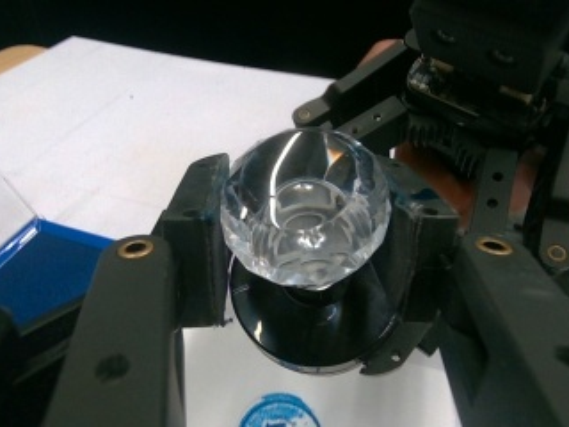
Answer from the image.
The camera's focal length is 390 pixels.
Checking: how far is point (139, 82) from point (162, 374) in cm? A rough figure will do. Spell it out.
Forty-five centimetres

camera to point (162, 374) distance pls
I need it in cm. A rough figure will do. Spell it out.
Five centimetres

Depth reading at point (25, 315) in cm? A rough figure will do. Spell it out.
Twenty centimetres

